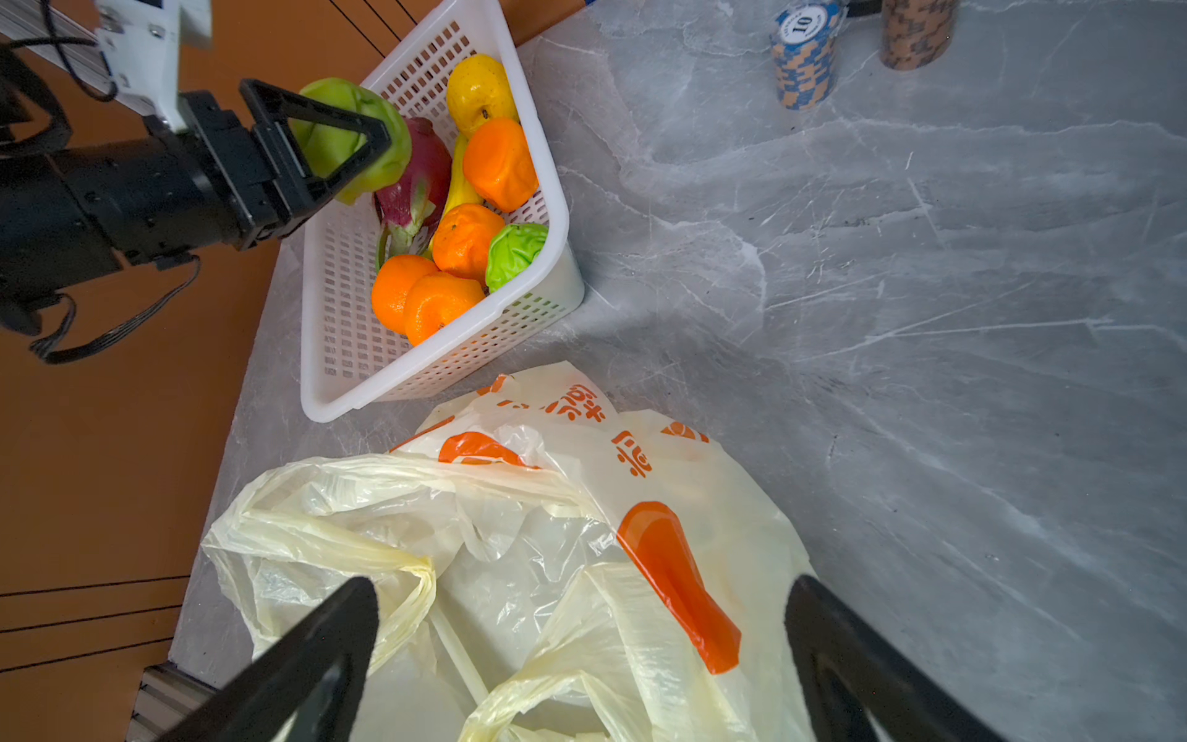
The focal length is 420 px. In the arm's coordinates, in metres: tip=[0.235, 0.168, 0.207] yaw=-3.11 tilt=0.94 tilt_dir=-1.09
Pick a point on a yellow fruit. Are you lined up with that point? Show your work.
Yellow fruit: at (480, 99)
Going straight down, the gripper lands at: (681, 564)
Gap right in the image ≈ -0.178 m
Gap up in the image ≈ 0.374 m
Image right, in the arm's axes = (cos(yaw), sin(yaw)) = (cos(-3.11), sin(-3.11)) = (-1.000, -0.032)
Image up, in the arm's axes = (-sin(yaw), cos(yaw)) = (0.032, -1.000)
Move = gap right * image right + gap up * image up = -0.178 * (-1.000, -0.032) + 0.374 * (0.032, -1.000) = (0.190, -0.368) m
New position = tip + move = (0.235, 0.168) + (0.190, -0.368) = (0.425, -0.200) m
Length of the move = sqrt(0.190^2 + (-0.368)^2) = 0.414 m
Lined up (within 0.02 m)? 0.414 >= 0.02, so no
